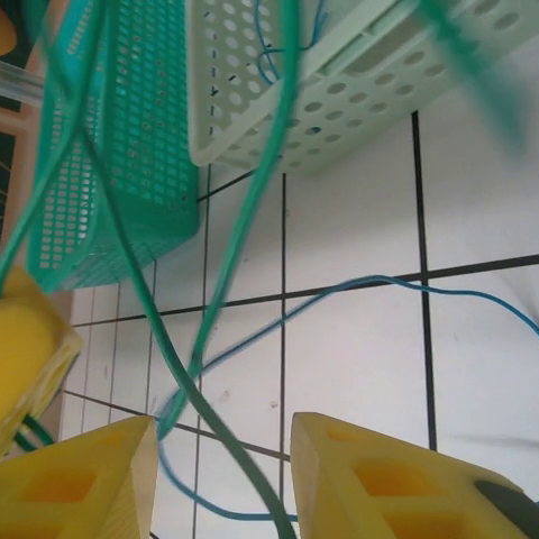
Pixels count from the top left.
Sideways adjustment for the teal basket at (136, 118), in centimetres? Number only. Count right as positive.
-6.7
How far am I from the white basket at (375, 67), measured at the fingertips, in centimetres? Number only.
16.8
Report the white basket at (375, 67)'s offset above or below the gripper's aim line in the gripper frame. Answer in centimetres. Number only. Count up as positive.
6.7
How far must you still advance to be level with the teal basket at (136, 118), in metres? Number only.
0.315
